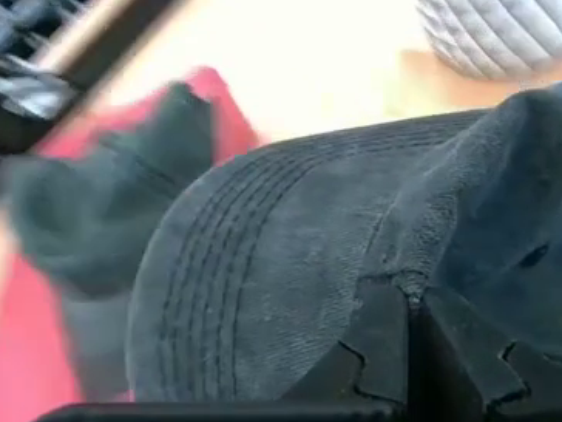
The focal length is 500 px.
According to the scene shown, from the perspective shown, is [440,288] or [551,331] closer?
[440,288]

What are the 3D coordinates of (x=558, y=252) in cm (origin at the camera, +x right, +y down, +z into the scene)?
(7.9, 1.2, 13.3)

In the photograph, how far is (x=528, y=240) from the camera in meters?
0.126

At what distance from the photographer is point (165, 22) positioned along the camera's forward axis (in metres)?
0.641

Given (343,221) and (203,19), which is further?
(203,19)

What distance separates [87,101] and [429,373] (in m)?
0.613

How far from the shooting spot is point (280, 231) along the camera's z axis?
0.441 feet

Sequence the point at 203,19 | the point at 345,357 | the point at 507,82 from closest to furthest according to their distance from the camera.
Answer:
1. the point at 345,357
2. the point at 507,82
3. the point at 203,19

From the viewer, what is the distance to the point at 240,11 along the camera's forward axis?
1.879ft

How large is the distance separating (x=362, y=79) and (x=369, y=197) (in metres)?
0.311

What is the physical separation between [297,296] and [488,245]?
5.0 cm

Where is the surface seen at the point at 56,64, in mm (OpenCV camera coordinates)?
(-279, -185, 688)

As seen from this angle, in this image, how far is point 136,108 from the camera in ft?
1.411

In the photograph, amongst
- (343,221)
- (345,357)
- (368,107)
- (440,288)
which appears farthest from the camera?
(368,107)

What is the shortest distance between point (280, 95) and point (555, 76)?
0.766ft

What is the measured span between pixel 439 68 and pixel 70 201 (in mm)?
285

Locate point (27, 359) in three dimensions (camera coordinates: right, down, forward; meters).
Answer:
(-0.171, 0.102, 0.372)

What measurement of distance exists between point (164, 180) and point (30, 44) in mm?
1991

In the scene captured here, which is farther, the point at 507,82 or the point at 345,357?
the point at 507,82

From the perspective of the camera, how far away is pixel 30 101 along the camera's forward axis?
606 mm

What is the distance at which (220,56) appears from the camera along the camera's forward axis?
1.784 feet

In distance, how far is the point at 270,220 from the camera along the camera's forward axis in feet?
0.452

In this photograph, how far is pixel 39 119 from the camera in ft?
1.980
